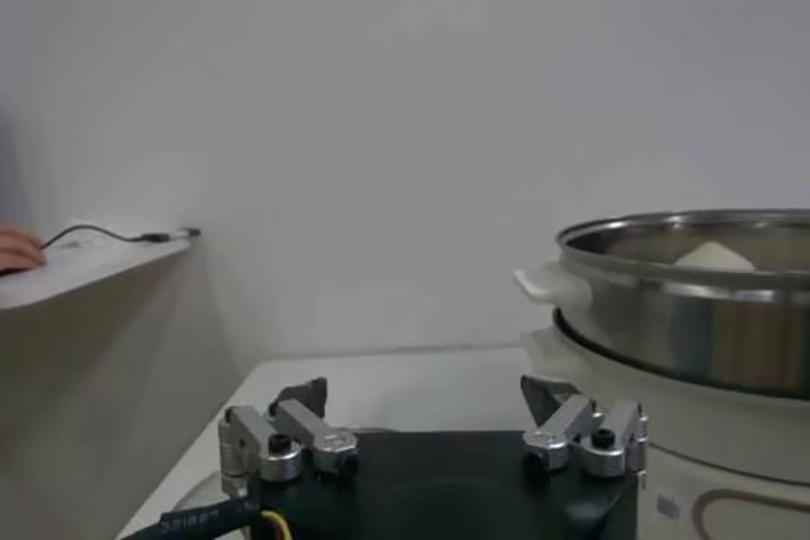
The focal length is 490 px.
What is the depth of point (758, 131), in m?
0.68
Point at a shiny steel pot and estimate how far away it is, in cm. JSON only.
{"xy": [763, 330], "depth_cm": 26.7}
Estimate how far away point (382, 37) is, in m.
0.69
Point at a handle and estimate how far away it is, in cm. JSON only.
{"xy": [552, 287], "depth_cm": 36.5}
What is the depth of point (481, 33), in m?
0.68
